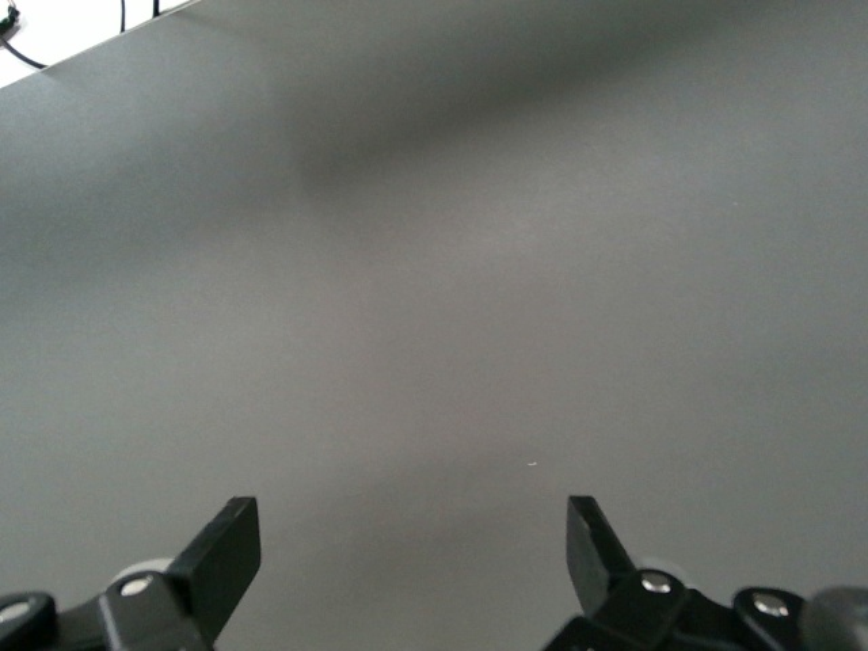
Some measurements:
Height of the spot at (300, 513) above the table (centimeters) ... 0.0
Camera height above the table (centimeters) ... 47.2
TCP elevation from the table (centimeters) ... 32.0
